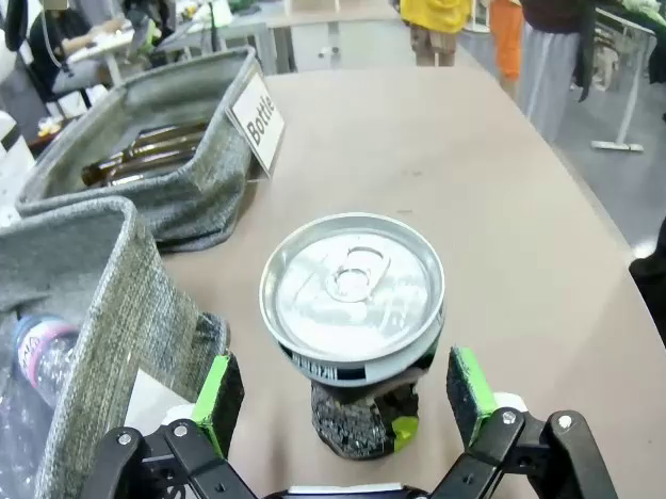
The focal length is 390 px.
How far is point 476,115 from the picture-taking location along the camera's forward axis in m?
0.447

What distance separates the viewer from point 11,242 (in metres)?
0.214

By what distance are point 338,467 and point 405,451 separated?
0.038 meters

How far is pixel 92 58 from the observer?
162.3cm

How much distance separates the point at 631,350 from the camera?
0.680ft

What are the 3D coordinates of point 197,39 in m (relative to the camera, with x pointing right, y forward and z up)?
(-0.641, 1.576, 1.000)

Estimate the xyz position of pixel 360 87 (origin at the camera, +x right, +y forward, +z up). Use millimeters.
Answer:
(40, 533, 237)

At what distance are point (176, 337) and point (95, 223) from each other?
0.090 metres

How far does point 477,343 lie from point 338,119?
1.082ft

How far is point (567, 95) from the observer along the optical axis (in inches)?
51.97

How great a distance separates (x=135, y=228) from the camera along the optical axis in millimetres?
171

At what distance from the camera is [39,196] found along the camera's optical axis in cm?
31.7

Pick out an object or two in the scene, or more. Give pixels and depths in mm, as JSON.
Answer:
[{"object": "can", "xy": [353, 293], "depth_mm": 108}]

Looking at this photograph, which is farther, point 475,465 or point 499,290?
point 499,290

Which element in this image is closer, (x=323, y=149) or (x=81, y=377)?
(x=81, y=377)

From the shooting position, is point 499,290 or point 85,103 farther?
point 85,103

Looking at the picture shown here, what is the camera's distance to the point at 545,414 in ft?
0.625

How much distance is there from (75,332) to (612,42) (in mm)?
4006
